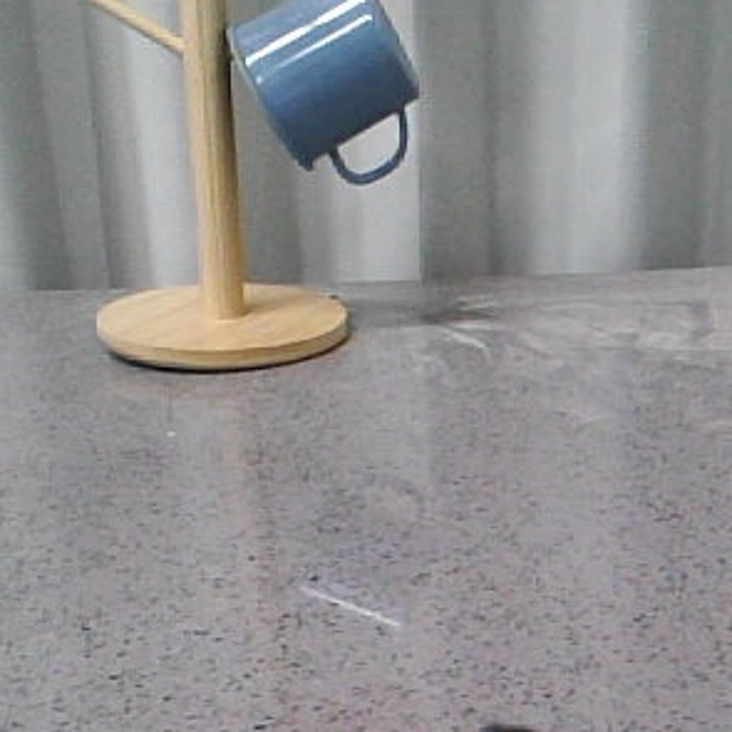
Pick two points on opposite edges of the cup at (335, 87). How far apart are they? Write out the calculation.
Actual size: about 6.9 cm
Edges: (271, 120), (406, 52)
Apparent size = sqrt((406 - 271)^2 + (120 - 52)^2) = 151 px
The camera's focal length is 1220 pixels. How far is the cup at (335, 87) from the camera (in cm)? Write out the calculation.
Depth = focal length * actual size / apparent size = 1220 * 6.9 / 151 = 55.7 cm
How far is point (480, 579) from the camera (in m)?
0.377
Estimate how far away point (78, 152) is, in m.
0.748
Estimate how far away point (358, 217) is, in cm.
77.5
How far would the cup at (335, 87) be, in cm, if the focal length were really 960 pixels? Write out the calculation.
Depth = focal length * actual size / apparent size = 960 * 6.9 / 151 = 43.9 cm
